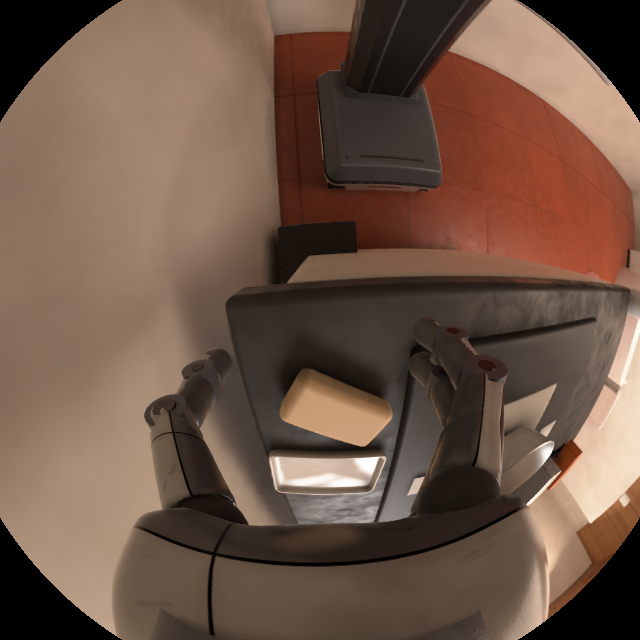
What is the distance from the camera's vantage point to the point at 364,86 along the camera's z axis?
479mm

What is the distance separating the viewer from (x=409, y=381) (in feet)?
0.596

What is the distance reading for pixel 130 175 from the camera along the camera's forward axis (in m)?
0.121

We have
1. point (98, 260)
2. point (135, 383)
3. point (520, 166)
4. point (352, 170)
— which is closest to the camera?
point (98, 260)

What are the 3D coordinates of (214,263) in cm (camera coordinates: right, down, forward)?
(-16.2, -8.7, 31.4)

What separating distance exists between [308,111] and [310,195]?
0.464 m

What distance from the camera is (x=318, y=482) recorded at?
0.239 m

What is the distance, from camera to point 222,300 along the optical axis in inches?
13.47

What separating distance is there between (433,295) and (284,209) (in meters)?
0.935

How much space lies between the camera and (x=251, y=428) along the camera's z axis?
408 millimetres

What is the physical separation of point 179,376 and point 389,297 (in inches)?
8.81

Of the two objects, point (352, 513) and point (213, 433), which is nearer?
point (213, 433)

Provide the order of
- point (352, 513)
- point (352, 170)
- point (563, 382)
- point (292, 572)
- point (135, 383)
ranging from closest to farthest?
1. point (292, 572)
2. point (135, 383)
3. point (563, 382)
4. point (352, 513)
5. point (352, 170)

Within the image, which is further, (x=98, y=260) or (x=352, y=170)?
(x=352, y=170)

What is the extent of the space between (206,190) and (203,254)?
0.338 feet

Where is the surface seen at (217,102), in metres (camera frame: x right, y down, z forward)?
(-0.184, -0.391, 0.242)

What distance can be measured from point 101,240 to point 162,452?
162 millimetres

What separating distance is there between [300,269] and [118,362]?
249 mm

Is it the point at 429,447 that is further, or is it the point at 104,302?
the point at 429,447

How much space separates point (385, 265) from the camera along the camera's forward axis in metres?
0.294

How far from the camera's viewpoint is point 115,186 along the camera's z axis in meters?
0.107

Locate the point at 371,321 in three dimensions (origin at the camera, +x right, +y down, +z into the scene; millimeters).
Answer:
(40, 1, 171)

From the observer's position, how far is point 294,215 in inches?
36.95
